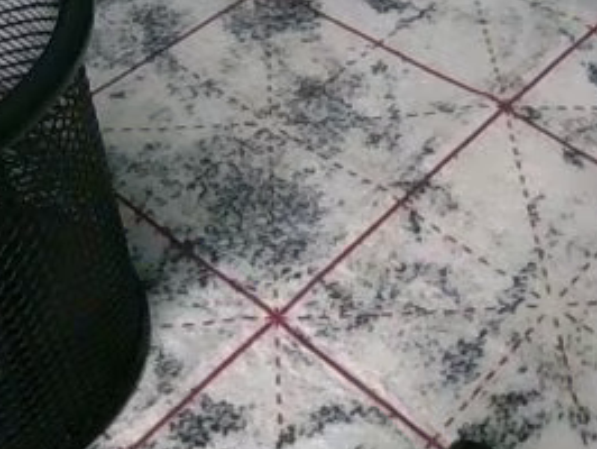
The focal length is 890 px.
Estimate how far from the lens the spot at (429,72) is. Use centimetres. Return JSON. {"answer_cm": 28.6}
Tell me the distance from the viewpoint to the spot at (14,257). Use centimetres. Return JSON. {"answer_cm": 15.4}
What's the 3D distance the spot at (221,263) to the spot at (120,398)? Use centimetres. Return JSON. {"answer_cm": 4.7}
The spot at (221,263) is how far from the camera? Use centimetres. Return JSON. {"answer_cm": 23.8}
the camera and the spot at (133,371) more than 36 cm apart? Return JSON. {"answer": false}
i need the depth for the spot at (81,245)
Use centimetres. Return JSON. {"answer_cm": 17.3}
